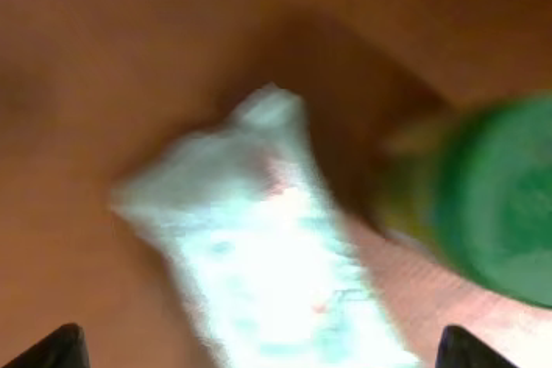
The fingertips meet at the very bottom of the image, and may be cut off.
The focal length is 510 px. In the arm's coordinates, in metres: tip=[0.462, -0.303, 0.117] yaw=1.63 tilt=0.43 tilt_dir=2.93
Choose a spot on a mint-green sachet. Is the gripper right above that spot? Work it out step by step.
Mint-green sachet: at (226, 206)
Going straight down, the gripper lands at: (226, 259)
Offset right in the image ≈ 0.000 m
Offset up in the image ≈ 0.020 m
Image right, in the arm's axes = (cos(yaw), sin(yaw)) = (cos(1.63), sin(1.63)) = (-0.059, 0.998)
Image up, in the arm's axes = (-sin(yaw), cos(yaw)) = (-0.998, -0.059)
Move = offset right × image right + offset up × image up = 0.000 × (-0.059, 0.998) + 0.020 × (-0.998, -0.059) = (-0.020, -0.001) m
Target = tip + move = (0.462, -0.303) + (-0.020, -0.001) = (0.442, -0.304) m
Length of the move = √((-0.020)² + (-0.001)²) = 0.02002 m
Lined up (within 0.02 m)? 0.02002 ≥ 0.02, so no
